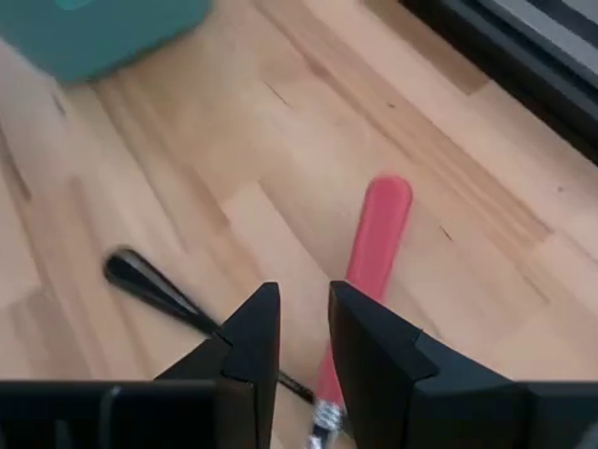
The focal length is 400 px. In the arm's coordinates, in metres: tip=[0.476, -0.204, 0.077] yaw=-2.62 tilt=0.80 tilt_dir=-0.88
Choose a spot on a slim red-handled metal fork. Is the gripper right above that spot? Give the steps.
Slim red-handled metal fork: pixel (369, 261)
Spot straight below the gripper: (322, 339)
Gap right in the image ≈ 0.021 m
Gap up in the image ≈ 0.027 m
Image right, in the arm's axes = (cos(yaw), sin(yaw)) = (cos(-2.62), sin(-2.62)) = (-0.867, -0.498)
Image up, in the arm's axes = (-sin(yaw), cos(yaw)) = (0.498, -0.867)
Move = gap right · image right + gap up · image up = 0.021 · (-0.867, -0.498) + 0.027 · (0.498, -0.867) = (-0.005, -0.034) m
Target = tip + move = (0.476, -0.204) + (-0.005, -0.034) = (0.471, -0.238) m
Length of the move = √((-0.005)² + (-0.034)²) = 0.034 m
Lined up (within 0.02 m)? 0.034 ≥ 0.02, so no
